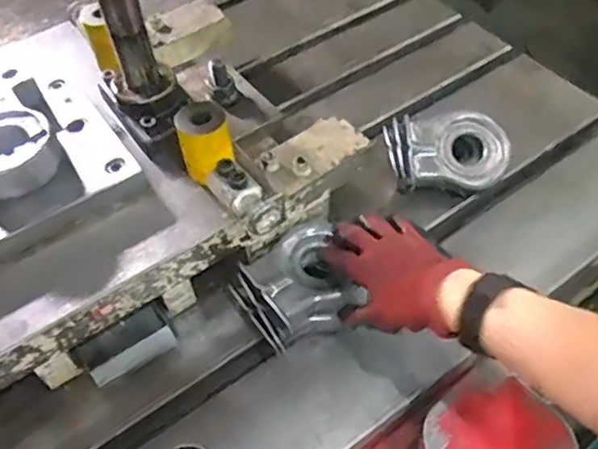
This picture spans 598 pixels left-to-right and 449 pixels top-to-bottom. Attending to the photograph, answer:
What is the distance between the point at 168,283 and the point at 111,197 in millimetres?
103

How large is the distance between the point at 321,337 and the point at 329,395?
57mm

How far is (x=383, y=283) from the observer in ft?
1.70

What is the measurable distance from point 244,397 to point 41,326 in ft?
0.66

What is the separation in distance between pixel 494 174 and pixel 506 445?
31.7cm

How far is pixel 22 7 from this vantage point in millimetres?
1537

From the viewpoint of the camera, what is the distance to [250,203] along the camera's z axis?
1.849 feet

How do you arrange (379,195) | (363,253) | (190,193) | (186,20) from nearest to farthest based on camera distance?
(363,253) < (190,193) < (379,195) < (186,20)

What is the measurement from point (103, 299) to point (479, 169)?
449 mm

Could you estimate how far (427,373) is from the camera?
0.57 metres

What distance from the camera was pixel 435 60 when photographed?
2.867 ft

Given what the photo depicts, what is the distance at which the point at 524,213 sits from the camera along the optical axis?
0.70 metres

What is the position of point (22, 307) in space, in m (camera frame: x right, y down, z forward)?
(-0.252, 0.075, 0.533)

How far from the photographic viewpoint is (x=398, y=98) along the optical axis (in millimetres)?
831

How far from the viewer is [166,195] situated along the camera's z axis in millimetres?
600

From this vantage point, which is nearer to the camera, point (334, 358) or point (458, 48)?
point (334, 358)

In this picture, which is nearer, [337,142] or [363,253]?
[363,253]

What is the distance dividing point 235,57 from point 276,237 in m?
0.38

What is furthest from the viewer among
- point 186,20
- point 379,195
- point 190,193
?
point 186,20

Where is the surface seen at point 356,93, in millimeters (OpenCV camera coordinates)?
(82, -187, 837)

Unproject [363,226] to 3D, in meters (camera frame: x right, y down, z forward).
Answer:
(0.063, 0.002, 0.572)

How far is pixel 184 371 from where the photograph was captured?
614 mm

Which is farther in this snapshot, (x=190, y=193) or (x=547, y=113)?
(x=547, y=113)
